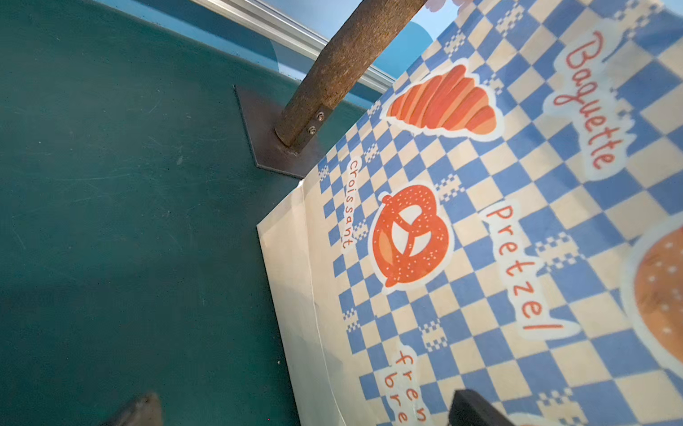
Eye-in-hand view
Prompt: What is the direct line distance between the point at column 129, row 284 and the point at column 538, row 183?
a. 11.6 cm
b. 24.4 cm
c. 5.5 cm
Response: b.

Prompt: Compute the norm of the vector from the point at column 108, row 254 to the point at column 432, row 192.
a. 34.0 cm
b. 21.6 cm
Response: b.

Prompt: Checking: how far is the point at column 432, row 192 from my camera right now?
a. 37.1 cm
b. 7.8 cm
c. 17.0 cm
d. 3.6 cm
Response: c.

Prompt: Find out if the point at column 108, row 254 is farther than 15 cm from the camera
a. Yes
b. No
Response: a.

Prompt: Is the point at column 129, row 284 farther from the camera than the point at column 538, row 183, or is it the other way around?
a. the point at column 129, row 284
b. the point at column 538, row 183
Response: a.

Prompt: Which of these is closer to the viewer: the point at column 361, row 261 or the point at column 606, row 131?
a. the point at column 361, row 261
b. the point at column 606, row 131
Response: b.

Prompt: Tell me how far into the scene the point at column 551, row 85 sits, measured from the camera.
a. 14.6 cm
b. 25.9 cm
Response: a.

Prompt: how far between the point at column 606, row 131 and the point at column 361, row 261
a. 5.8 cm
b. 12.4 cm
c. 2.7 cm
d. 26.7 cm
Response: b.

